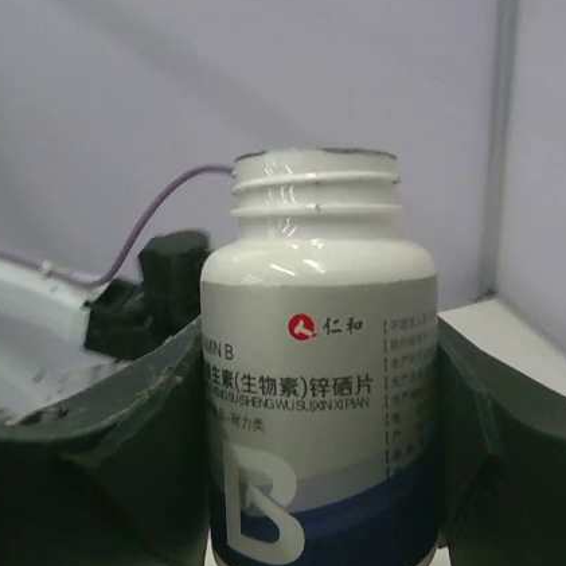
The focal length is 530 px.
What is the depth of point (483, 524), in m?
0.08
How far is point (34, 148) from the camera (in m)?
0.75
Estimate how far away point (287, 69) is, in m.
0.83
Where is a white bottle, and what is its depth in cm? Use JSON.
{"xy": [319, 303], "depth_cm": 8.9}
